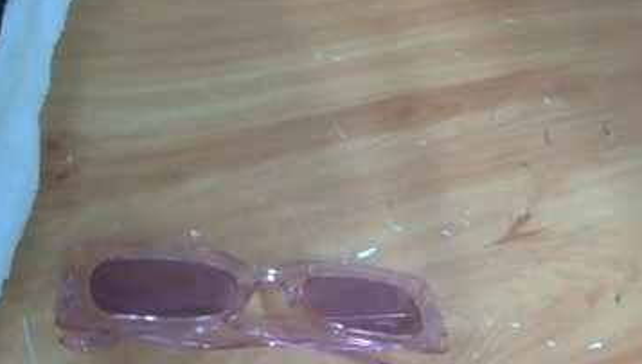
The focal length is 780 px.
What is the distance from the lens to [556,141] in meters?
0.363

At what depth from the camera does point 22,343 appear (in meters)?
0.292

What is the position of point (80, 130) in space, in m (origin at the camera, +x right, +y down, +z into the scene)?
(-0.086, -0.017, 0.307)

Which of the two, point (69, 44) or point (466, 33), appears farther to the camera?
point (466, 33)

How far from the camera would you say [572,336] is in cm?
35.4

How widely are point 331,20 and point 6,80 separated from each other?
0.506 ft

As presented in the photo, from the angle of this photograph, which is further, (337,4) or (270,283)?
(337,4)

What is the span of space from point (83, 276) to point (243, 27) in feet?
0.378

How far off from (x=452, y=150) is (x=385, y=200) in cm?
4.0

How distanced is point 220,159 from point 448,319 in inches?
4.65

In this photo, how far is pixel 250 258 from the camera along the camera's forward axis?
317 mm

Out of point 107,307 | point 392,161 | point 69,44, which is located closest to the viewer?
point 107,307

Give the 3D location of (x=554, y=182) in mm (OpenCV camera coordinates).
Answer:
(111, 0, 360)

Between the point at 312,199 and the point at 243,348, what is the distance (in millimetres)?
67

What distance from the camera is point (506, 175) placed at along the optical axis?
354 millimetres

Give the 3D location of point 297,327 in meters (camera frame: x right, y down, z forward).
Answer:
(-0.009, 0.059, 0.317)

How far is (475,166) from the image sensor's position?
350mm

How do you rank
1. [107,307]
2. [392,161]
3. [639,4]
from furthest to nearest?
[639,4] > [392,161] > [107,307]

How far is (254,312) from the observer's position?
31.2cm

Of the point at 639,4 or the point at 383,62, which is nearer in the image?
the point at 383,62

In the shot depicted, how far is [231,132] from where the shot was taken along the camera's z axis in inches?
12.68

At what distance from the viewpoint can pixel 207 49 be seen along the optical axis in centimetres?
32.3

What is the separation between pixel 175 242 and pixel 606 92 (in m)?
0.217
